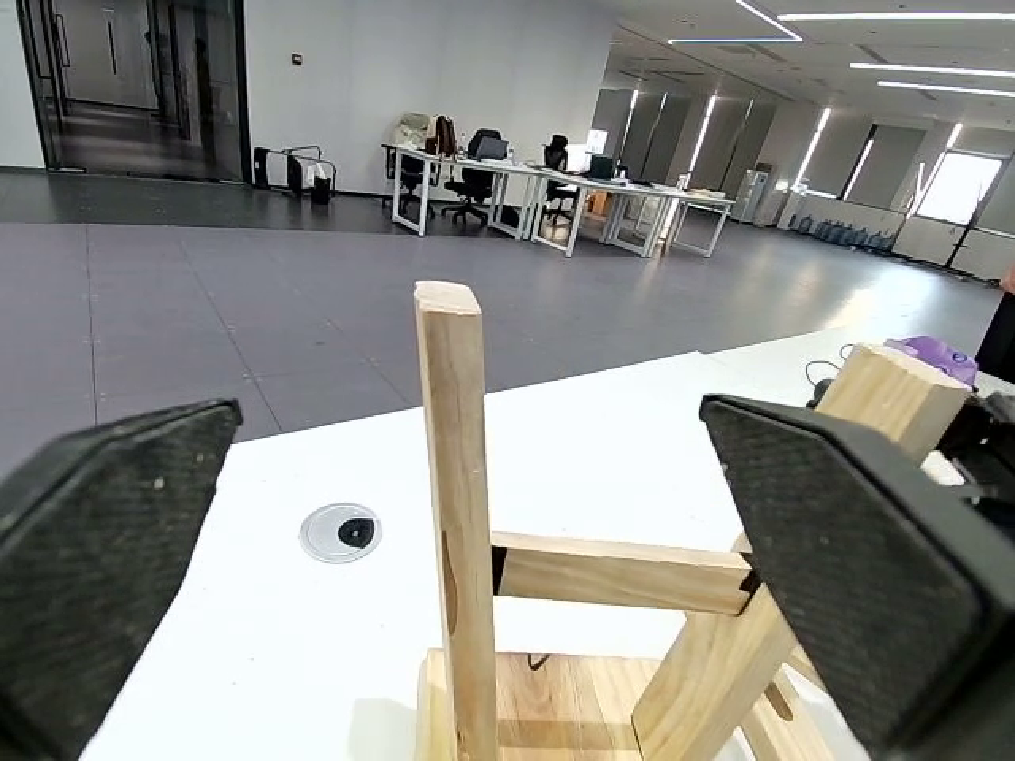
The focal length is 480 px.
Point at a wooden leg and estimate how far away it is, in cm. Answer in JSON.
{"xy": [449, 321], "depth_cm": 10.8}
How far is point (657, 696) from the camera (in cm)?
24.1
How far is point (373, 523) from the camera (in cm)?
38.1
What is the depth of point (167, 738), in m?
0.234
